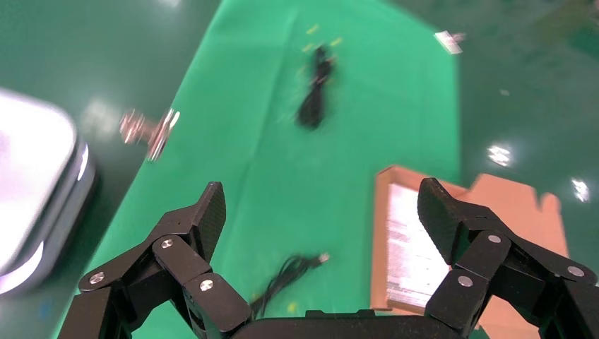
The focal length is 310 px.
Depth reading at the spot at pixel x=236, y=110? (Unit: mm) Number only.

534

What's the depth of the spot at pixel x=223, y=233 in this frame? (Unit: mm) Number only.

454

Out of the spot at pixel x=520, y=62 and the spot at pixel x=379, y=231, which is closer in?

spot at pixel x=379, y=231

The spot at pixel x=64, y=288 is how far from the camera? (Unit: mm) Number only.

365

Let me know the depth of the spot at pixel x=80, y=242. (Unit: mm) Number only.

386

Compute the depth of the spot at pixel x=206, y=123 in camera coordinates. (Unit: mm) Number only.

505

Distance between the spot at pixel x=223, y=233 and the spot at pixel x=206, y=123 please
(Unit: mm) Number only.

182

